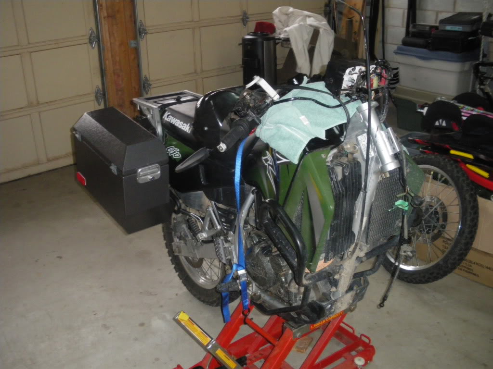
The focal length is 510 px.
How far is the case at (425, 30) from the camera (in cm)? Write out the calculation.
Opposite edges: (410, 26), (437, 29)
True span ~ 28.8 cm
Span in the image = sqrt((437 - 410)**2 + (29 - 26)**2) = 27 px
Distance = focal length * true span / span in the image = 510 * 28.8 / 27 = 544.0 cm
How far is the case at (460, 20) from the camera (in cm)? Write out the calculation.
Opposite edges: (438, 22), (482, 22)
True span ~ 43.5 cm
Span in the image = 482 - 438 = 44 px
Distance = focal length * true span / span in the image = 510 * 43.5 / 44 = 504.2 cm
